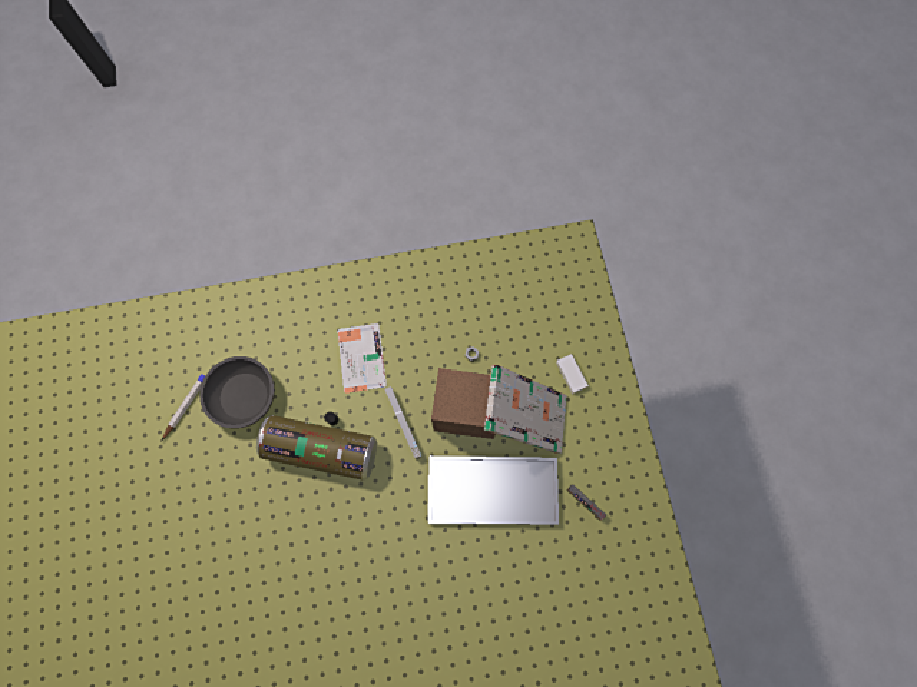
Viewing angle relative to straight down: 16 degrees
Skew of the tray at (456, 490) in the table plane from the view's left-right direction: 1 degree
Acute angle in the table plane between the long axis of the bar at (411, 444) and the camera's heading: 25 degrees
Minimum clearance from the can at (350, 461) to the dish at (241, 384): 0.007 m
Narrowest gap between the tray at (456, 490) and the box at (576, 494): 0.012 m
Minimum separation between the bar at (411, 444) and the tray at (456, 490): 0.010 m
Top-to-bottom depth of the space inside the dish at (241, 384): 0.027 m
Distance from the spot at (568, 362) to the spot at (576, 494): 0.163 m
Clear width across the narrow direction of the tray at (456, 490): 0.071 m
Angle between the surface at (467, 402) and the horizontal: 0 degrees
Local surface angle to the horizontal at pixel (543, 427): 48 degrees
